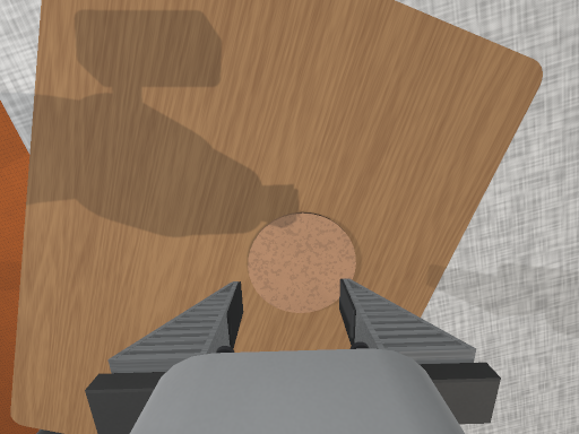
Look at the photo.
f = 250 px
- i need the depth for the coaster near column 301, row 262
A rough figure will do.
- The distance from the camera to the coaster near column 301, row 262 is 21 centimeters.
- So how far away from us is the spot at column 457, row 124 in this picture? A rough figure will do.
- The spot at column 457, row 124 has a depth from the camera of 19 centimeters.
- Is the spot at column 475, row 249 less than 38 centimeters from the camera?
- yep
